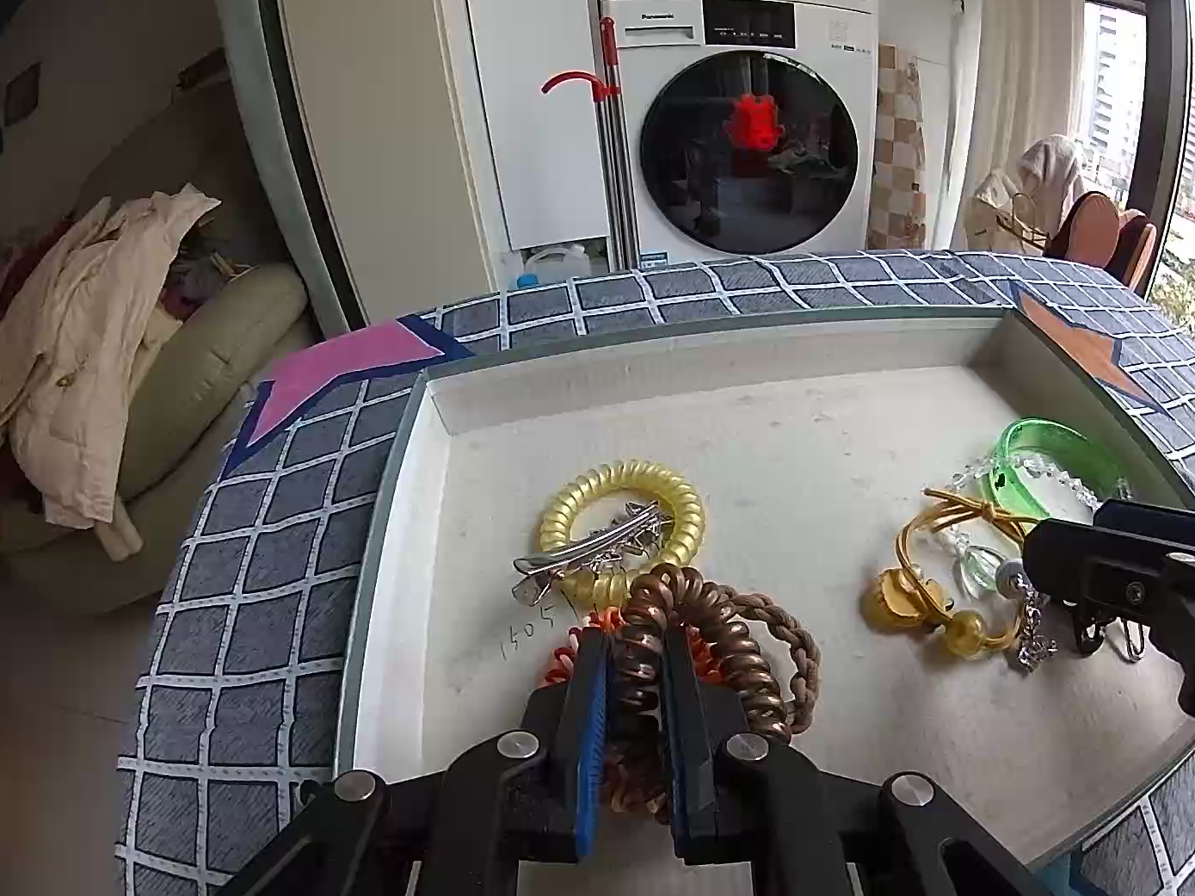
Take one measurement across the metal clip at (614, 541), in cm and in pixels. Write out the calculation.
True span ≈ 5.6 cm
Endpoints: (512, 593), (669, 513)
Apparent span = √((669 - 512)² + (593 - 513)²) = 176 px
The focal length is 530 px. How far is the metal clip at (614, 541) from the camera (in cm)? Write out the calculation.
Distance = focal length × true span / apparent span = 530 × 5.6 / 176 = 16.9 cm
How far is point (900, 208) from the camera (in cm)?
107.3
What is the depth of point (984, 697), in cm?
12.2
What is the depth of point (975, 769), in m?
0.11
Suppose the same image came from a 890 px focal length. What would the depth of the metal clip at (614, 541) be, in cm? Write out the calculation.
Distance = focal length × true span / apparent span = 890 × 5.6 / 176 = 28.3 cm
